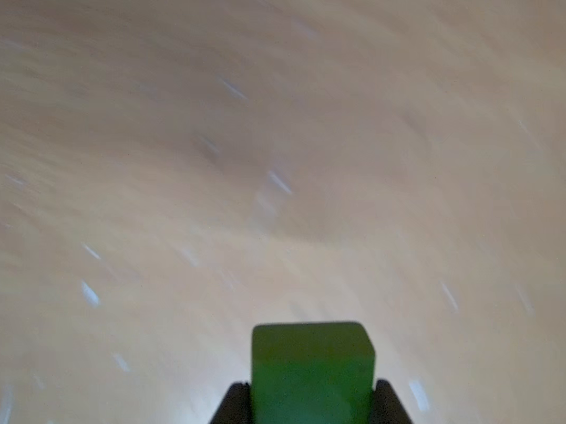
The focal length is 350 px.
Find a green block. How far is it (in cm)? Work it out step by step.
Location: (314, 360)
Edges: (253, 416), (368, 416)
Size in the image = 368 − 253 = 115 px
Actual size ≈ 2.7 cm
Depth = focal length × actual size ÷ size in the image = 350 × 2.7 ÷ 115 = 8.2 cm
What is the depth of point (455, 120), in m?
0.200
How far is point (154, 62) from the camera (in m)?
0.180
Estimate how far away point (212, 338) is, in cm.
19.0
